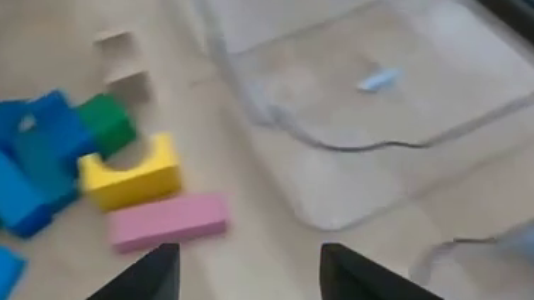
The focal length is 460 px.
> With col = 1 - int(2 * x / width), which index would the yellow arched block at pixel (121,190) get, column 1 or column 0? Format: JSON
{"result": "column 1"}
> Suppose the image is cut in two down the middle and only the right piece is saved. Is the yellow arched block at pixel (121,190) in the saved piece? Format: JSON
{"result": "no"}
